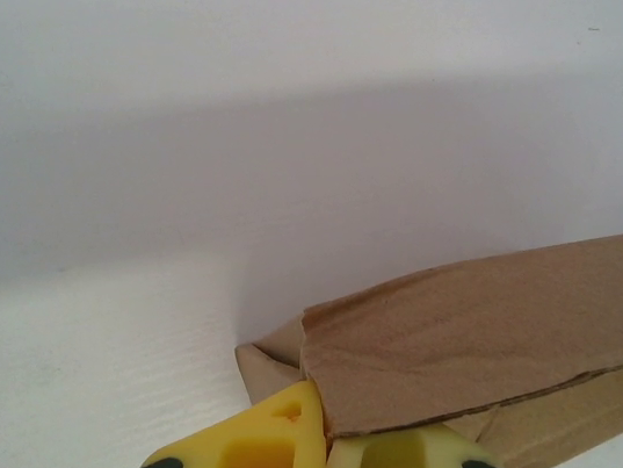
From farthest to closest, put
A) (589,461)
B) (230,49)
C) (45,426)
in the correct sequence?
(589,461) > (230,49) > (45,426)

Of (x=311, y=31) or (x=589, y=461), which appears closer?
(x=311, y=31)

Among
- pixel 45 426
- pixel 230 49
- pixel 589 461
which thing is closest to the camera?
pixel 45 426

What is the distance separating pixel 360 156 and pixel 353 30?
0.187 feet

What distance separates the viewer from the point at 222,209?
184mm

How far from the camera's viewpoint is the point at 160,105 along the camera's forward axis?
180mm

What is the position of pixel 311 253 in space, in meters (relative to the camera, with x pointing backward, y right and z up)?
(-0.194, 0.000, -0.008)

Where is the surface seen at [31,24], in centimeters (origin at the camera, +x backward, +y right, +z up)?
(-16.9, -10.3, 7.7)

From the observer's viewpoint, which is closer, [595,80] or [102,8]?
[102,8]

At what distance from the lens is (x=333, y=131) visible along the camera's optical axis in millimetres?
200

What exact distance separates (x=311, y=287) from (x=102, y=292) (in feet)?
0.266

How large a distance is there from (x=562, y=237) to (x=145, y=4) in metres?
0.222

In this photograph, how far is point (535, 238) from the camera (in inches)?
8.94

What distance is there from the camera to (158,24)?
7.15 inches

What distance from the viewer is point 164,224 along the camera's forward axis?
0.178m

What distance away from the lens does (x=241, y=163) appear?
188 millimetres

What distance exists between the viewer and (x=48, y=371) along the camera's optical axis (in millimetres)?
163

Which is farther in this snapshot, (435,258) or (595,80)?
(595,80)

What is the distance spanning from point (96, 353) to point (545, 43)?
0.846 feet

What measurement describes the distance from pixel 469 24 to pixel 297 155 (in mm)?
113

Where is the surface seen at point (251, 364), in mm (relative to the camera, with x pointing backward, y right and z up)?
(-175, -23, -50)

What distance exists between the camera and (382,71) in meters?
0.208

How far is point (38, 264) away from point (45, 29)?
0.087 meters
